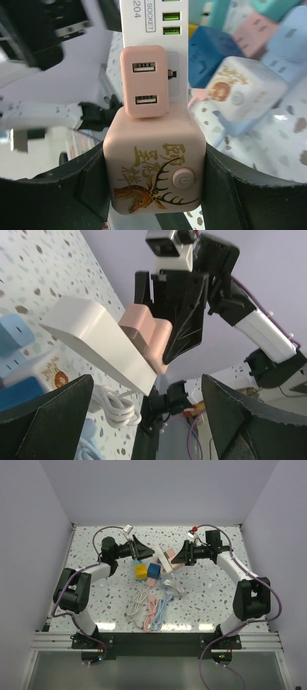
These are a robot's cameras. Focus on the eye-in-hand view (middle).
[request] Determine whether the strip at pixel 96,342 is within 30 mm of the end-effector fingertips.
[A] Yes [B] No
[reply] B
